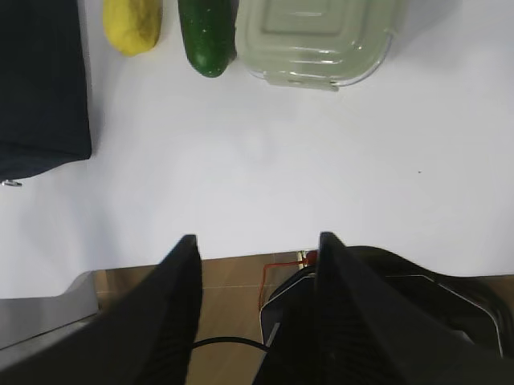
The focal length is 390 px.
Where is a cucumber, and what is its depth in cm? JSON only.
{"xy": [206, 35], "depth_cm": 30.3}
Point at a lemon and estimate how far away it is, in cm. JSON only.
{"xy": [132, 26], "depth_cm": 35.0}
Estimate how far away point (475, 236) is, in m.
0.253
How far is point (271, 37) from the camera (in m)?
0.254
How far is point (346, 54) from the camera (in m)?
0.232
